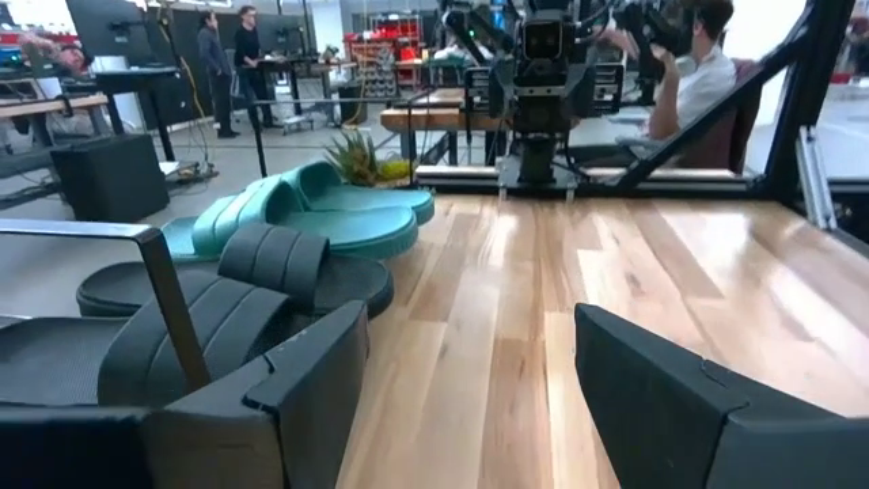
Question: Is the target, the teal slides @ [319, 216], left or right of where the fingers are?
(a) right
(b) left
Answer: (b) left

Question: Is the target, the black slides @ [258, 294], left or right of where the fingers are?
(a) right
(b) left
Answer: (b) left

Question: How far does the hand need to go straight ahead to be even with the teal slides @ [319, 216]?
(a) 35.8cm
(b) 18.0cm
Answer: (a) 35.8cm

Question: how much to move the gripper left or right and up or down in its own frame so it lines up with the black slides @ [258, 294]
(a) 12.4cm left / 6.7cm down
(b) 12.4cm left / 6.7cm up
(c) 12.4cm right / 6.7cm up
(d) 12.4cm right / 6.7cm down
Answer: (a) 12.4cm left / 6.7cm down

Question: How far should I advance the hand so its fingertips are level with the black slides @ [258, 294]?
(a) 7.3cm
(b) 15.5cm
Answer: (b) 15.5cm

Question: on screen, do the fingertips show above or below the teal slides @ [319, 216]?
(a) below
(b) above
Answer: (a) below

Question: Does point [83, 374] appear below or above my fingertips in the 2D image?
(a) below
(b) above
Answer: (a) below

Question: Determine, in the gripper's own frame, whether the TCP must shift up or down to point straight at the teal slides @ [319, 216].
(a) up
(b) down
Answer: (b) down

